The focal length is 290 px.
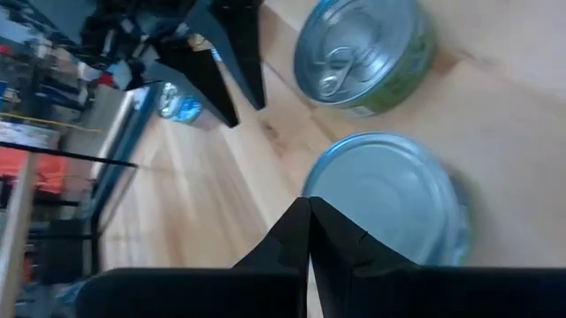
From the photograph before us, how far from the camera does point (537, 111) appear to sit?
0.420 ft

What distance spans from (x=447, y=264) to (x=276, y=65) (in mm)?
218

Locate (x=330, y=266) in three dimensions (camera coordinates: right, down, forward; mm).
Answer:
(12, 27, 74)

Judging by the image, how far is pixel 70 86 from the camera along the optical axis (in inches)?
176.05

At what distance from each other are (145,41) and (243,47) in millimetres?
79

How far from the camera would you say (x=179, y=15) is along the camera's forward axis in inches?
7.42

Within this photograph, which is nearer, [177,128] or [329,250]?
[329,250]

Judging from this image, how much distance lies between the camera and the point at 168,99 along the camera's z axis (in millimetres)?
373

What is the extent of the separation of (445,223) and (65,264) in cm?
342.3

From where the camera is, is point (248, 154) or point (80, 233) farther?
point (80, 233)

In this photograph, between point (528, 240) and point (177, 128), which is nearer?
point (528, 240)

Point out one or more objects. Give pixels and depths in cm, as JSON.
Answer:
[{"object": "plain-lidded tin", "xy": [388, 199], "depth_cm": 13.6}]

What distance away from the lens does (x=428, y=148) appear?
0.159m

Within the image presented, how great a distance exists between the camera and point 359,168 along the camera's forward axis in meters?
0.149

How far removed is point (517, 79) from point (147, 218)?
44.3 centimetres

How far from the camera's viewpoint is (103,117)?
13.390ft

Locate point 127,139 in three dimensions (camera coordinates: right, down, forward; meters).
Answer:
(-0.282, -0.040, 0.512)

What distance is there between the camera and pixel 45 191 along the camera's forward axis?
148.33 inches
